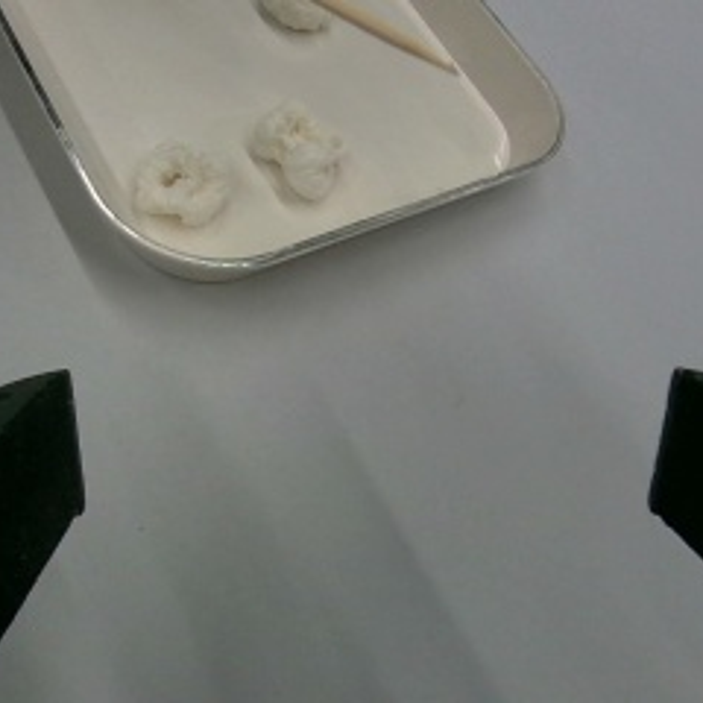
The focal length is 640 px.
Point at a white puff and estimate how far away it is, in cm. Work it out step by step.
Pixel: (186, 177)
Edge pixels: (138, 169), (224, 198)
Span in the image = √((224 − 138)² + (198 − 169)²) = 91 px
Actual span ≈ 2.2 cm
Depth = focal length × actual span / span in the image = 640 × 2.2 / 91 = 15.5 cm
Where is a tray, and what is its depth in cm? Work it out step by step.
Pixel: (133, 74)
Edge pixels: (24, 140), (558, 140)
Span in the image = 558 − 24 = 534 px
Actual span ≈ 15.1 cm
Depth = focal length × actual span / span in the image = 640 × 15.1 / 534 = 18.1 cm
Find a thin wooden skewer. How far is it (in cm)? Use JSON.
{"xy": [443, 65], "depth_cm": 21.7}
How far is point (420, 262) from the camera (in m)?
0.181
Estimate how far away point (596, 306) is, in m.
0.194
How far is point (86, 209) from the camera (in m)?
0.157
